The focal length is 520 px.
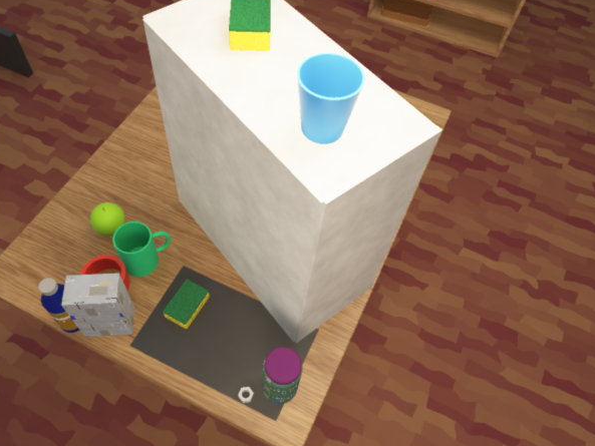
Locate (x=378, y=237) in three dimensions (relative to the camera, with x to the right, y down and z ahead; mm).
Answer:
(142, 25, 919)

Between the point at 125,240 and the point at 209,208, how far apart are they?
20.7 centimetres

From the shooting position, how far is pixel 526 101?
7.969 feet

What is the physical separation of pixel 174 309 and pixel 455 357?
1.054m

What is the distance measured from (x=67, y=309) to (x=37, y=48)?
6.306 feet

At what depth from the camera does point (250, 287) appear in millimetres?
1136

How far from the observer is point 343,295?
1.052 metres

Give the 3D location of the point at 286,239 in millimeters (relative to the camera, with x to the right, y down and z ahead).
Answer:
(-18, 25, 819)

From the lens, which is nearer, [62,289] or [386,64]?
[62,289]

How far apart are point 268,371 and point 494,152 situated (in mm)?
1696

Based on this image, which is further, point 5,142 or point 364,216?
point 5,142

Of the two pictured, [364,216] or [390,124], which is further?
[364,216]

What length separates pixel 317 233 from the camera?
72.4cm

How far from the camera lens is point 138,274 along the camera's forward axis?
1.126m

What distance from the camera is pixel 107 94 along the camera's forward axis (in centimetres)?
226.6

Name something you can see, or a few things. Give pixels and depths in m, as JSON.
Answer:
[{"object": "jar", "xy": [281, 375], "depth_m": 0.904}, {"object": "sponge", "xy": [186, 304], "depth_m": 1.080}, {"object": "mug", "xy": [135, 241], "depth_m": 1.151}, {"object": "cup", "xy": [331, 83], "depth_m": 0.703}]

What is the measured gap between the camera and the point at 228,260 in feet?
3.835

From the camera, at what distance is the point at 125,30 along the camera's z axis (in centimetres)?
250.5
